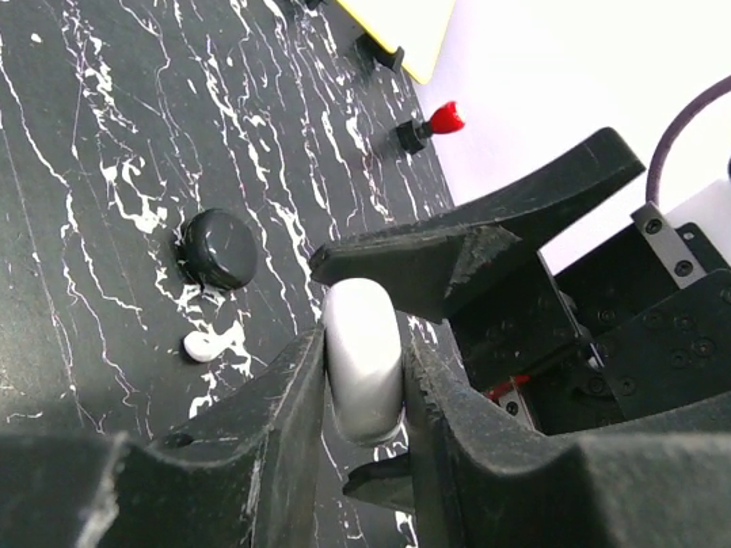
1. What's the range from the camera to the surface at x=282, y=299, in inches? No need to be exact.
About 14 inches.
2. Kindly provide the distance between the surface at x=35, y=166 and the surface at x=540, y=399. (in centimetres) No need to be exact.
About 24 centimetres.
